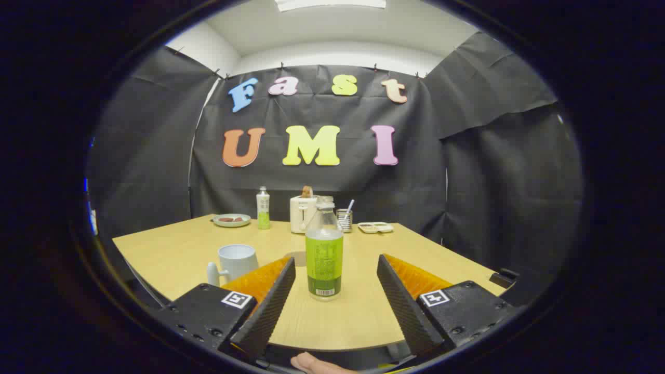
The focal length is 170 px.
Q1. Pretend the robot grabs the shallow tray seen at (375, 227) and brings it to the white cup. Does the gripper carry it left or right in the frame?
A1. left

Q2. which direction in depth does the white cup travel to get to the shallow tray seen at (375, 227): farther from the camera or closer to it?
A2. farther

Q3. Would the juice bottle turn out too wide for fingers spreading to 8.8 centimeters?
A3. nope

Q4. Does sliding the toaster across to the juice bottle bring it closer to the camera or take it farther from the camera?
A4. closer

